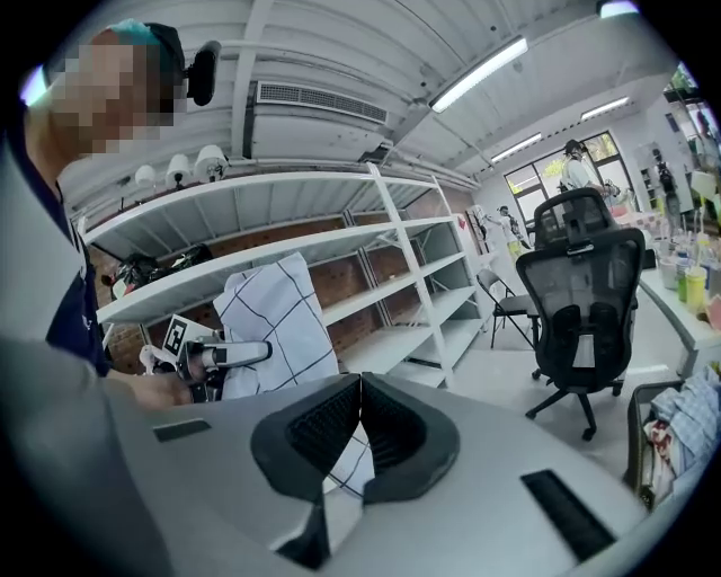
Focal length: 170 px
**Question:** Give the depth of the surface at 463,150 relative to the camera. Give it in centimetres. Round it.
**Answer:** 255cm

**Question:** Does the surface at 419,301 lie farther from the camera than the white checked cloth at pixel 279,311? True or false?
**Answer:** true

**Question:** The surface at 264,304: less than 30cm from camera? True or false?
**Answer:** true

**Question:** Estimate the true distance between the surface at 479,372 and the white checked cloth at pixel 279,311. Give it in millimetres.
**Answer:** 1682mm

